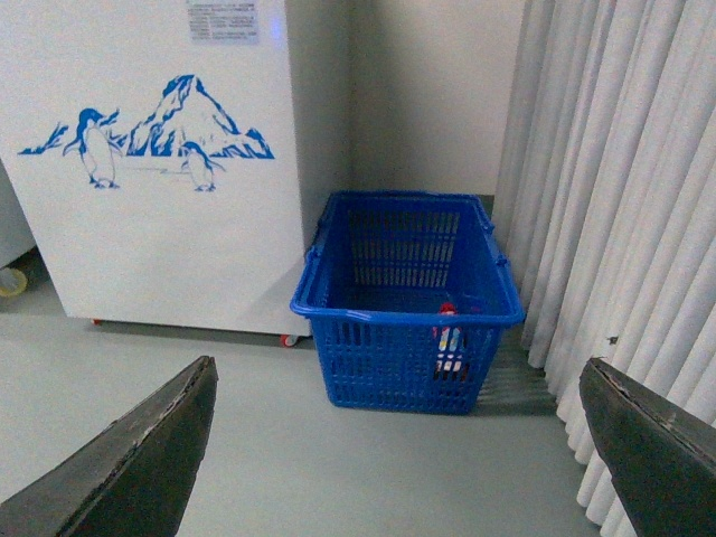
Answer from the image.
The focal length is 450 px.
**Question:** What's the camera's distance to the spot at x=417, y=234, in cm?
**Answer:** 104 cm

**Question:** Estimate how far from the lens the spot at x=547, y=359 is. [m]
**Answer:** 0.82 m

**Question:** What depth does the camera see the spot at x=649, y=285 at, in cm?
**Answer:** 50 cm

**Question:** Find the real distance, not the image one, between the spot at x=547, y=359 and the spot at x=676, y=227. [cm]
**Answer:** 42 cm

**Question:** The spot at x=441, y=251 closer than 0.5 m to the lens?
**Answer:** no

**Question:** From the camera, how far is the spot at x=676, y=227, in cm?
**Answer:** 46 cm

